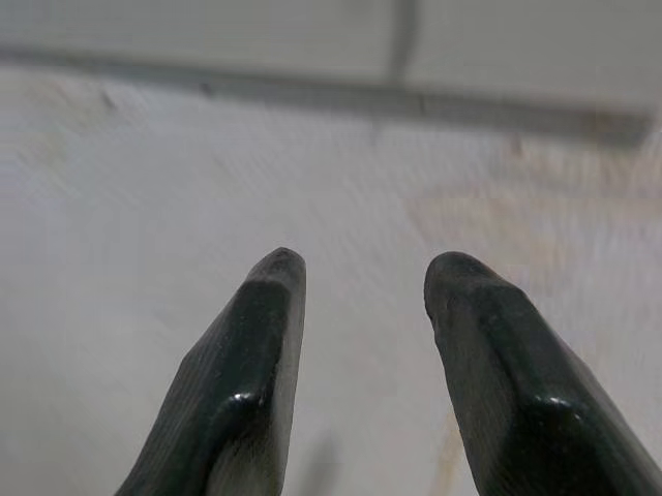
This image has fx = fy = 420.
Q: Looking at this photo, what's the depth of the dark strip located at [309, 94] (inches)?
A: I'd say 6.0 inches.
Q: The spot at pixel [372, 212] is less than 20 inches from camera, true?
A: yes
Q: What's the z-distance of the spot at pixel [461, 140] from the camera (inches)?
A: Close to 5.6 inches.
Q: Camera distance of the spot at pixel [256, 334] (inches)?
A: 2.5 inches or so.
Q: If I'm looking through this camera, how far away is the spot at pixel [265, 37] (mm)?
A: The camera is 148 millimeters from the spot at pixel [265, 37].
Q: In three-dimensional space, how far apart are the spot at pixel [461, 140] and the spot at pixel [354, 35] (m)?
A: They're about 0.050 meters apart.
